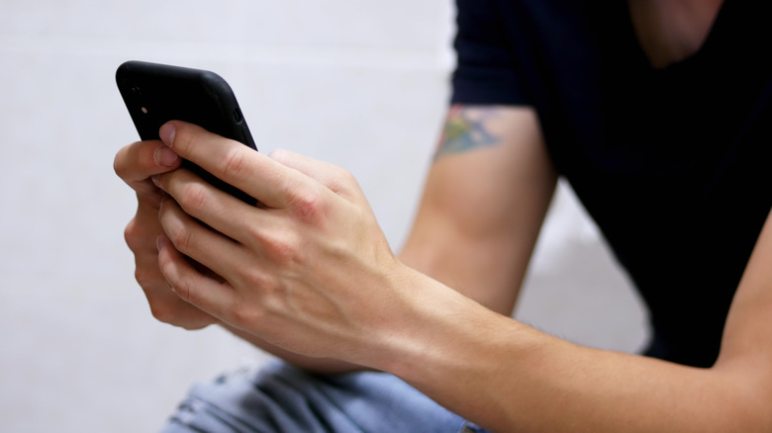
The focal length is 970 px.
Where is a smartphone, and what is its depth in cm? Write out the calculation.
Location: (184, 105)
Opposite edges: (120, 65), (256, 149)
Size in the image = √((256 - 120)² + (149 - 65)²) = 160 px
Real size ≈ 10.0 cm
Distance = focal length × real size / size in the image = 970 × 10.0 / 160 = 60.6 cm
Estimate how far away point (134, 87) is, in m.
0.623
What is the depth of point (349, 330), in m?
0.627
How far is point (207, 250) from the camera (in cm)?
61.4
